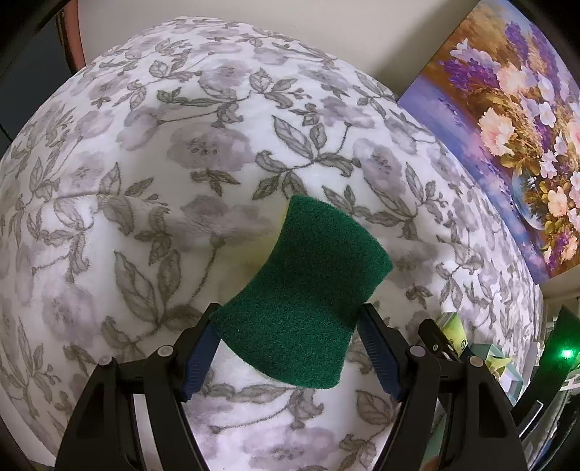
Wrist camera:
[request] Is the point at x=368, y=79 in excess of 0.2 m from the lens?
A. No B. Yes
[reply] B
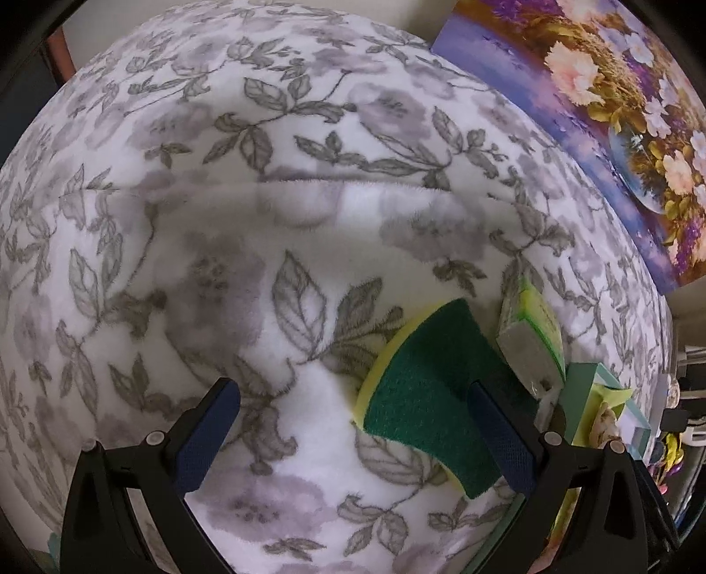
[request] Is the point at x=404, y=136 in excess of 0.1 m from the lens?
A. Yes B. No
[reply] A
